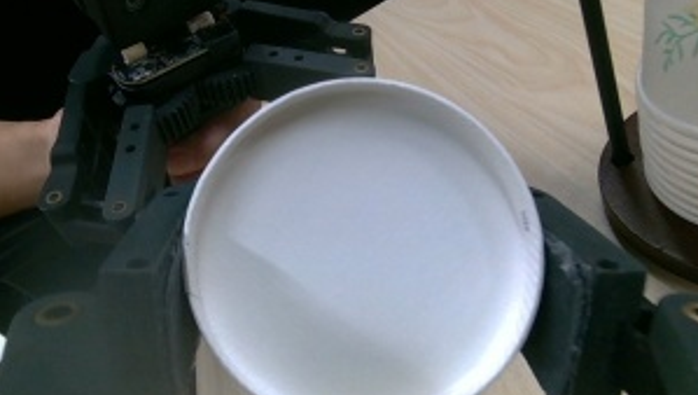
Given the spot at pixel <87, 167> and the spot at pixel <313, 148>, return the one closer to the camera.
The nearer one is the spot at pixel <313, 148>.
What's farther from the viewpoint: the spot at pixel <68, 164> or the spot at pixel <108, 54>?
It's the spot at pixel <108, 54>.
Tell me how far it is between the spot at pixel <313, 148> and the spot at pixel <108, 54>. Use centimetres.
I get 13.6 centimetres.
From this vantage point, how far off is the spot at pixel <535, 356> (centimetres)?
I'd estimate 8.5 centimetres.
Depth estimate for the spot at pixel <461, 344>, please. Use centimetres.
7.8 centimetres or so.
